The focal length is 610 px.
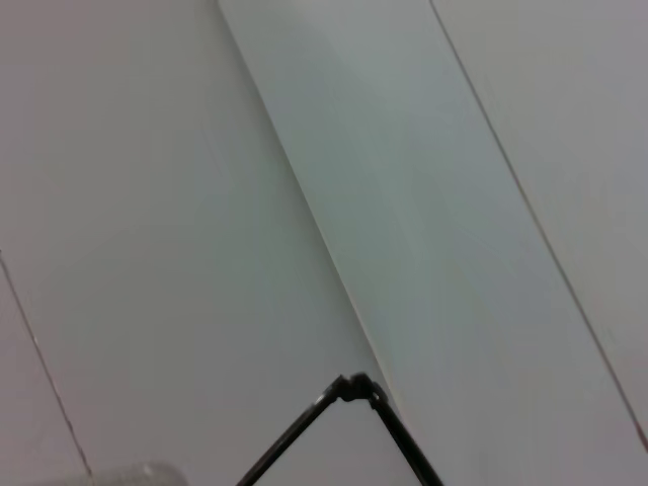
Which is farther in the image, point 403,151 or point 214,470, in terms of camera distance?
point 214,470

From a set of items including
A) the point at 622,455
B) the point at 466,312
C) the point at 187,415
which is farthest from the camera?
the point at 187,415

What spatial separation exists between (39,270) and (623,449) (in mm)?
600

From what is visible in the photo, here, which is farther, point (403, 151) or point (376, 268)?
point (376, 268)

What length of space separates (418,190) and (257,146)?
269 mm

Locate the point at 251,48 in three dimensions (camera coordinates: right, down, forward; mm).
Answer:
(-94, -235, 735)

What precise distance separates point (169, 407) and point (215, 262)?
0.576 ft

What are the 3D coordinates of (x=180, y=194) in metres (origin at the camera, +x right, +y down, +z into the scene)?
(-0.180, -0.060, 0.735)

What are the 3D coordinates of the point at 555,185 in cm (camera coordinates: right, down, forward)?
(16.4, -4.3, 45.0)

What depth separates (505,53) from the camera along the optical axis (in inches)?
17.24

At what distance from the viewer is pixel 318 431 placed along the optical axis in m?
0.77

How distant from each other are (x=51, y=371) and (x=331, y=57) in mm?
450

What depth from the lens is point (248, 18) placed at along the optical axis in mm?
708

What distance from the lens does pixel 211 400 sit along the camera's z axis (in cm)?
72.7

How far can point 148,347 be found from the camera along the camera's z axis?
0.71 m

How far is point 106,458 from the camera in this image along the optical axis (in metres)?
0.68

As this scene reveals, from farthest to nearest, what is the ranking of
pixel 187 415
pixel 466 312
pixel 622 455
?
pixel 187 415
pixel 466 312
pixel 622 455

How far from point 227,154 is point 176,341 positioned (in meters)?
0.23

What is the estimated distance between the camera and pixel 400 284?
693mm

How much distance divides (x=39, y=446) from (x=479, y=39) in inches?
23.45

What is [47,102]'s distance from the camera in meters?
0.68

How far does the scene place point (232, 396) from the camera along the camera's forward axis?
736 millimetres

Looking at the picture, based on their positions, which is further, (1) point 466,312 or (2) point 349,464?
(2) point 349,464
